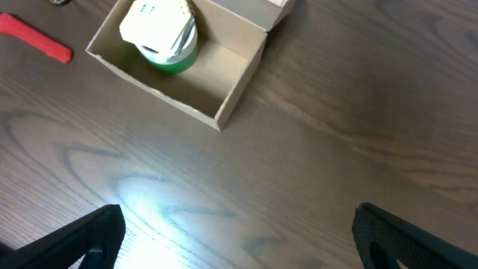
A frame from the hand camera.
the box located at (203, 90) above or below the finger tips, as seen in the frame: above
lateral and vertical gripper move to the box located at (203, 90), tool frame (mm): left: 57 and down: 31
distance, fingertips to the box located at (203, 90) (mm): 327
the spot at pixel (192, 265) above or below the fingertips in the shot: below
